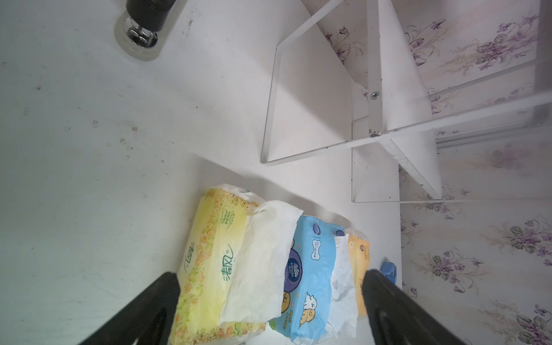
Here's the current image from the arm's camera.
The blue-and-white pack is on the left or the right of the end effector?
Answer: Right.
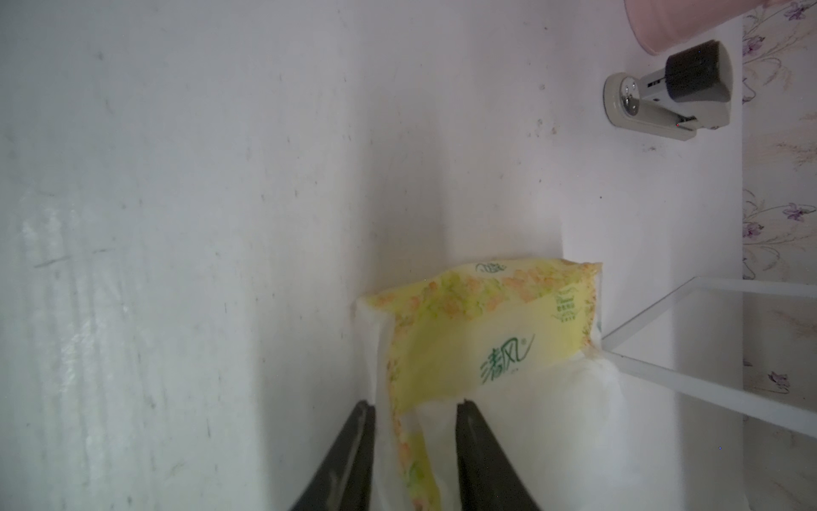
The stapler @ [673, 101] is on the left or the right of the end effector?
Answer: Right.
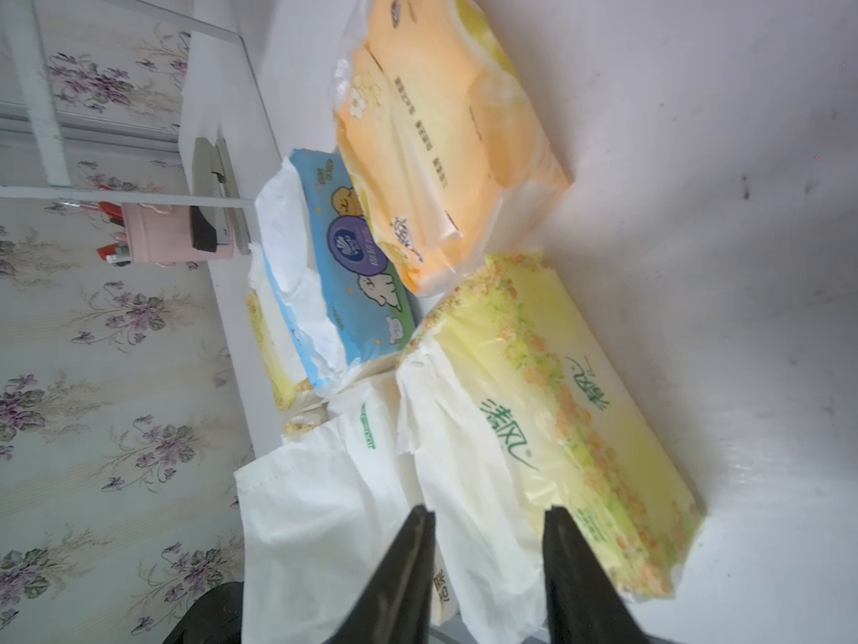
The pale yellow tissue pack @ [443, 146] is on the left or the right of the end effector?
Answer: Left.
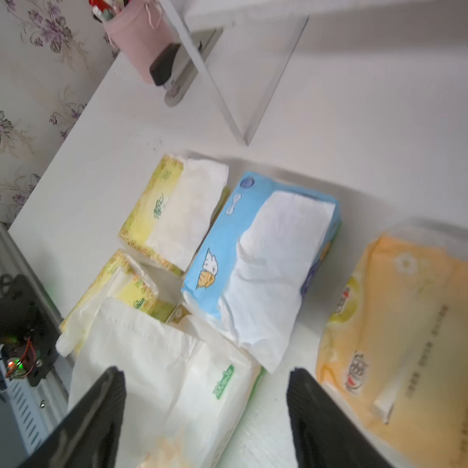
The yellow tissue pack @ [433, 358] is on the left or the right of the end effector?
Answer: Right.
